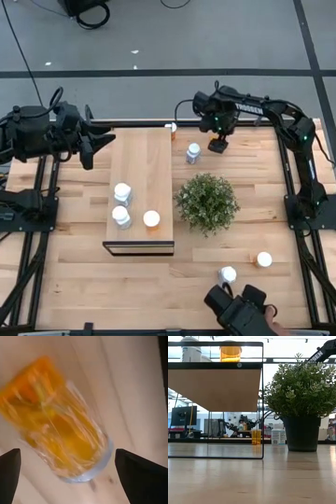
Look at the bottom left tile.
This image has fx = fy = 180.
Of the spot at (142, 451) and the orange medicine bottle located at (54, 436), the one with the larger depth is the spot at (142, 451).
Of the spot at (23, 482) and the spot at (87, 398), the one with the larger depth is the spot at (23, 482).
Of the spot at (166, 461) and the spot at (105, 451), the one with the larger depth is the spot at (166, 461).
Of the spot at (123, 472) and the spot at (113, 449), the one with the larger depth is the spot at (113, 449).
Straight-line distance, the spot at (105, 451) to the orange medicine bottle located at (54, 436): 0.047 meters.
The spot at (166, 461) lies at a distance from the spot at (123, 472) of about 0.116 meters.
